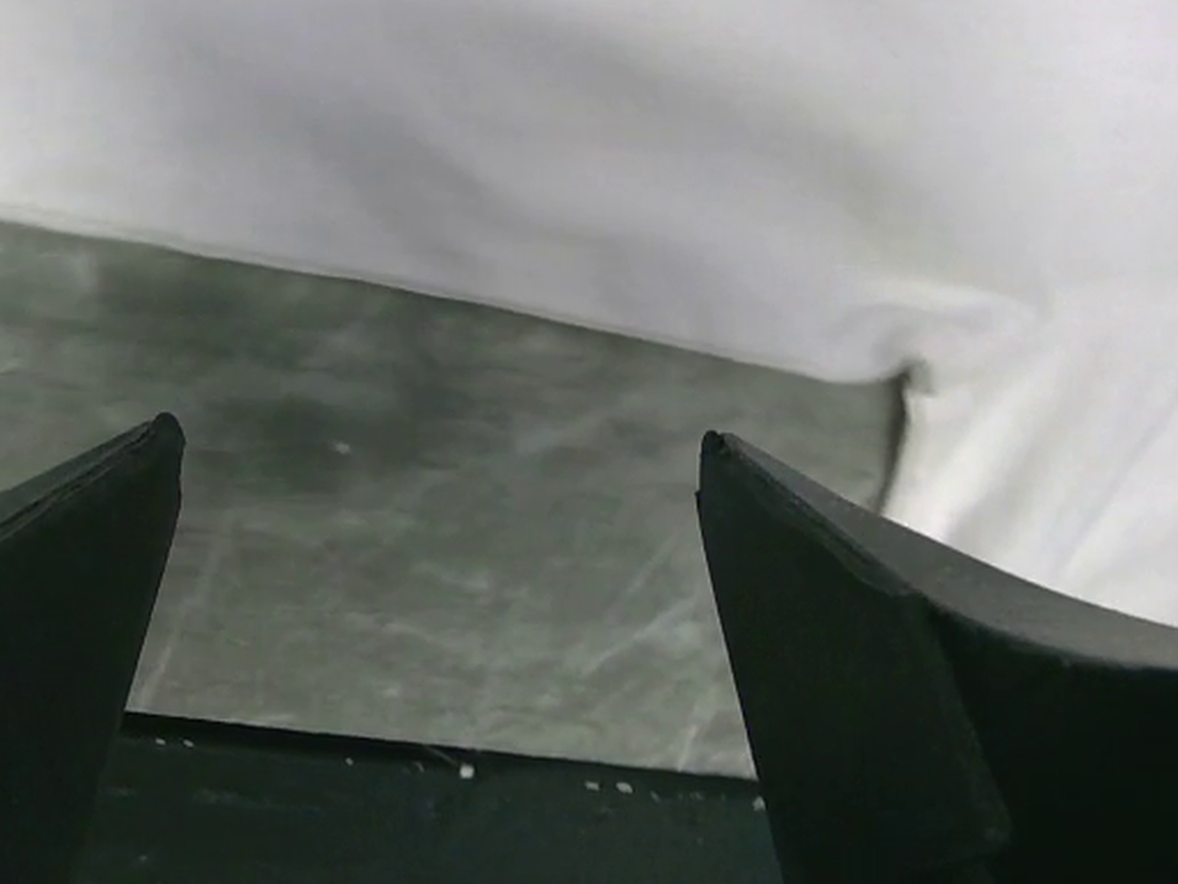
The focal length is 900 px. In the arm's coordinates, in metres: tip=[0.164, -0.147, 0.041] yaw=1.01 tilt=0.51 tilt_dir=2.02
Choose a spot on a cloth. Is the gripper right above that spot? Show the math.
Cloth: pixel (814, 81)
Going straight down, the gripper lands at: (395, 354)
Error right in the image ≈ 0.084 m
Error up in the image ≈ 0.050 m
Image right, in the arm's axes = (cos(yaw), sin(yaw)) = (cos(1.01), sin(1.01)) = (0.532, 0.847)
Image up, in the arm's axes = (-sin(yaw), cos(yaw)) = (-0.847, 0.532)
Move = error right * image right + error up * image up = 0.084 * (0.532, 0.847) + 0.050 * (-0.847, 0.532) = (0.002, 0.098) m
Goal = tip + move = (0.164, -0.147) + (0.002, 0.098) = (0.166, -0.049) m
Distance to move = sqrt(0.002^2 + 0.098^2) = 0.098 m
Lined up (within 0.02 m)? 0.098 >= 0.02, so no
